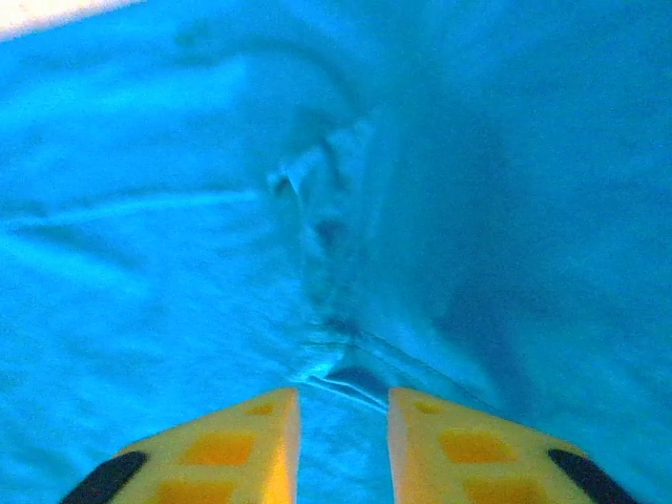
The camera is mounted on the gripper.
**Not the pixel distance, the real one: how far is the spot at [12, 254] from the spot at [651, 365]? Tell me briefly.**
Around 28.3 centimeters.

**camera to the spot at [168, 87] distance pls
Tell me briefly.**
Approximately 18.2 centimeters.

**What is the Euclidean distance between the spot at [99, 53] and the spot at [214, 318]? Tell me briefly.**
Roughly 14.1 centimeters in a straight line.

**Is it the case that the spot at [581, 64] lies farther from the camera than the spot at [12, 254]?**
nope

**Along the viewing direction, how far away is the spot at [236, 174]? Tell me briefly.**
17.0 centimeters or so.

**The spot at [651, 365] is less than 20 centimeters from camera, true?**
yep

